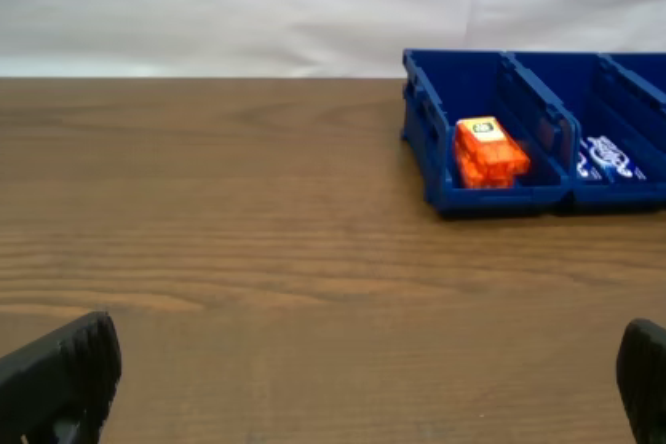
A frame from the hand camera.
**Question:** how much to nudge the hand left or right for the blue packet at [612, 162]
**Answer:** It comes to 183 mm to the right.

**Question:** Do I correct left or right to get aligned with the orange candy?
**Answer:** That's right.

**Question:** By how much should the gripper move forward to bring its tips level with the blue packet at [612, 162]?
**Answer:** Roughly 307 mm ahead of the tips.

**Question:** Would the hand remain short of the orange candy following a 500 mm forward move along its axis?
**Answer:** no

